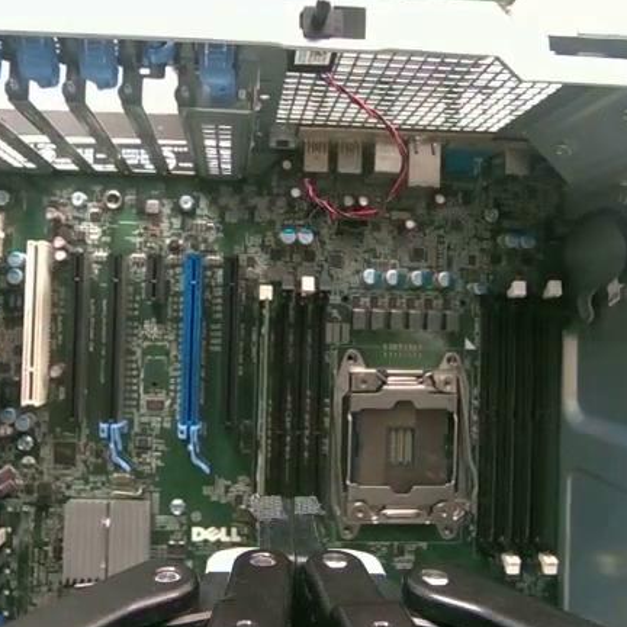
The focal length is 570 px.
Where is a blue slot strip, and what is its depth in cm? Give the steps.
Pixel: (35, 51)
Opposite edges: (18, 62), (58, 62)
Apparent span = 58 - 18 = 40 px
Physical span ≈ 1.4 cm
Depth = focal length × physical span / apparent span = 570 × 1.4 / 40 = 19.9 cm
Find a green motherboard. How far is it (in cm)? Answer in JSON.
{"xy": [306, 291], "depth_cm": 30.0}
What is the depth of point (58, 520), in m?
0.308
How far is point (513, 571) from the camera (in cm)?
30.2
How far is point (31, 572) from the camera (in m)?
0.307
